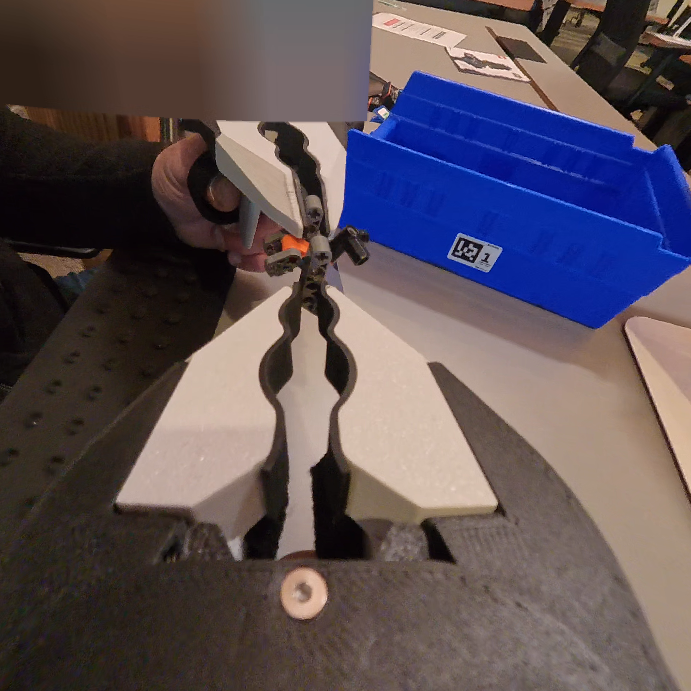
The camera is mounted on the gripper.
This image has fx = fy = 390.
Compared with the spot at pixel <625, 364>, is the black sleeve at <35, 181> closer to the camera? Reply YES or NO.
YES
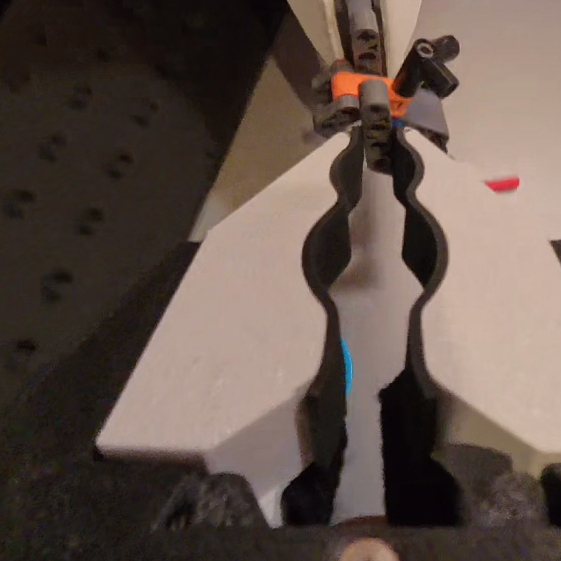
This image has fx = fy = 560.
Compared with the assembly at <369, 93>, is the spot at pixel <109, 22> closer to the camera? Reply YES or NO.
NO
